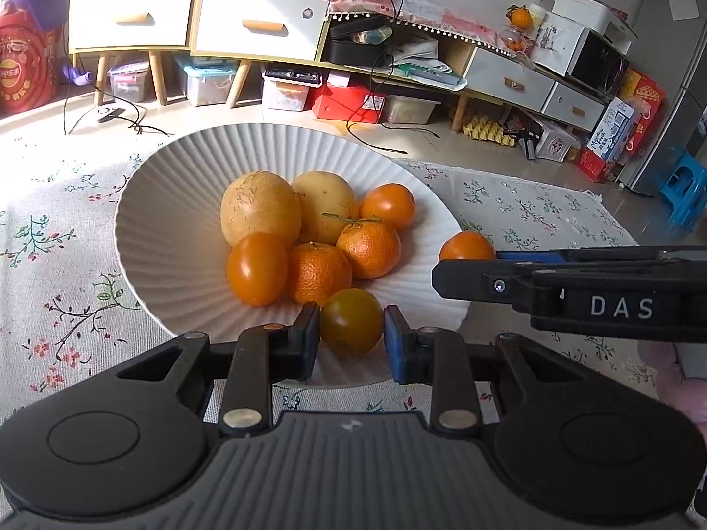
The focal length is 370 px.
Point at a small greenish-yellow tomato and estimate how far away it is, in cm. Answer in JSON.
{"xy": [351, 322], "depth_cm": 13.8}
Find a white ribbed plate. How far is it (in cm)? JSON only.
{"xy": [166, 231], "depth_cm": 17.7}
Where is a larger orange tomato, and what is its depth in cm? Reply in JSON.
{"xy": [465, 247], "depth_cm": 16.9}
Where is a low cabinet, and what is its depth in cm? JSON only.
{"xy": [259, 21], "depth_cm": 87.2}
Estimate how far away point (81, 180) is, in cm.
21.6
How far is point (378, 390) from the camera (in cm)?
17.3
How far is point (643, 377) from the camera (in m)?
0.218
